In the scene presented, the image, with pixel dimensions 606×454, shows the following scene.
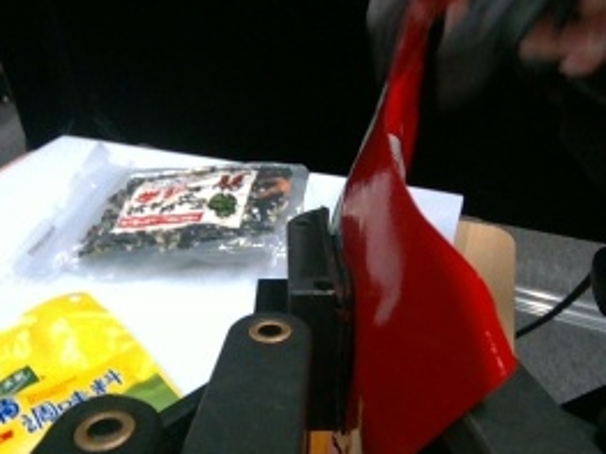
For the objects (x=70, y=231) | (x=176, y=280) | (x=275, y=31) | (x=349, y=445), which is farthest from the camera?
(x=275, y=31)

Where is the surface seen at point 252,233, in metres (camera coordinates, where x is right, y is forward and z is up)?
(-0.041, 0.400, -0.006)

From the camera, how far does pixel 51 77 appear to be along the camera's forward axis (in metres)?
1.308

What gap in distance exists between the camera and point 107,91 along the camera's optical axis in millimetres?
1297

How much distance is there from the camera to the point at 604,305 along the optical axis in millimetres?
366

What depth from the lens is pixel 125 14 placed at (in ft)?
3.803

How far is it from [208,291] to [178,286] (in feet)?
0.082

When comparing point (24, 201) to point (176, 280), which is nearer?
point (176, 280)

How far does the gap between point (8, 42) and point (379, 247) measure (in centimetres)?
149.3

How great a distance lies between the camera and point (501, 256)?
462mm

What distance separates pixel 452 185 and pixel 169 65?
763 mm

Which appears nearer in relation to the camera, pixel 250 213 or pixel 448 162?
pixel 250 213

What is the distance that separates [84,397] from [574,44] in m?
0.319

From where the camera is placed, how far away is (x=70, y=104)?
1.349m

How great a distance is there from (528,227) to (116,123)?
1.122 m

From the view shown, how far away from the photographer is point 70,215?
18.63 inches

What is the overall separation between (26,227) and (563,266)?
4.095 ft

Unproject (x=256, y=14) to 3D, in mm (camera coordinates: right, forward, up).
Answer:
(-98, 1056, 446)

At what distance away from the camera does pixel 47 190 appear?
52.4 centimetres

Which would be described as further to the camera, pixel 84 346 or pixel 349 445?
pixel 84 346

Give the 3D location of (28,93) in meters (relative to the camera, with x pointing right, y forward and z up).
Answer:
(-0.751, 1.344, 0.366)

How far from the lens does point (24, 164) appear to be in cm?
57.0

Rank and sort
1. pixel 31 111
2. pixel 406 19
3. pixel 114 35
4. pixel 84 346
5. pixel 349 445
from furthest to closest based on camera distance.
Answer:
pixel 31 111 → pixel 114 35 → pixel 84 346 → pixel 406 19 → pixel 349 445
